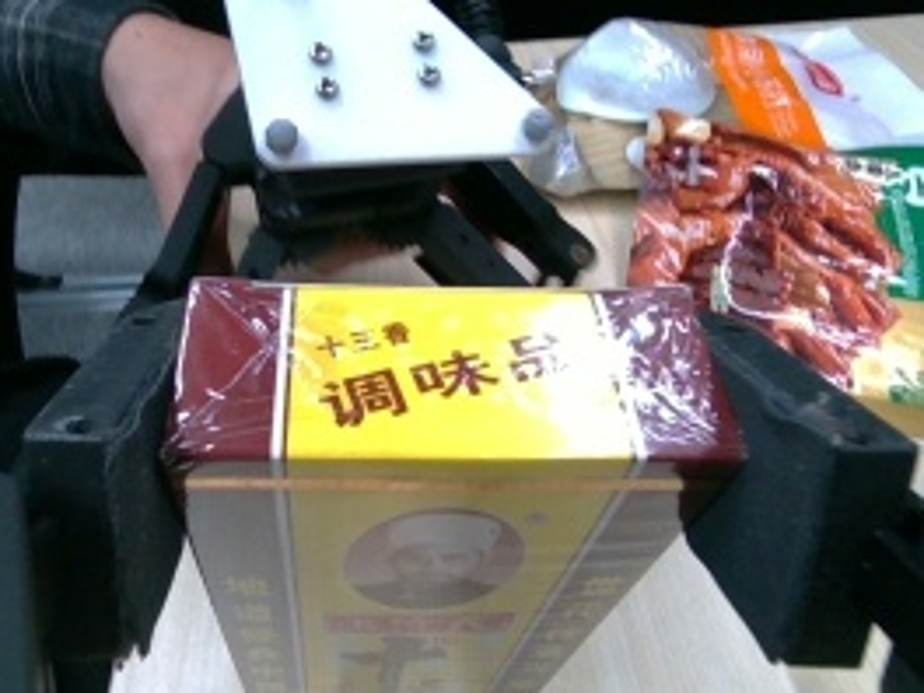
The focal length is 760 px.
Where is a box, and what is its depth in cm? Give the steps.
Pixel: (453, 449)
Edge pixels: (182, 495), (697, 504)
Span in the image = sqrt((697 - 182)**2 + (504 - 495)**2) = 515 px
Physical span ~ 5.3 cm
Distance = focal length * physical span / span in the image = 760 * 5.3 / 515 = 7.8 cm
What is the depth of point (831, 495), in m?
0.066
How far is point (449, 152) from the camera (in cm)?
15.2
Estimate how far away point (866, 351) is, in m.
0.279
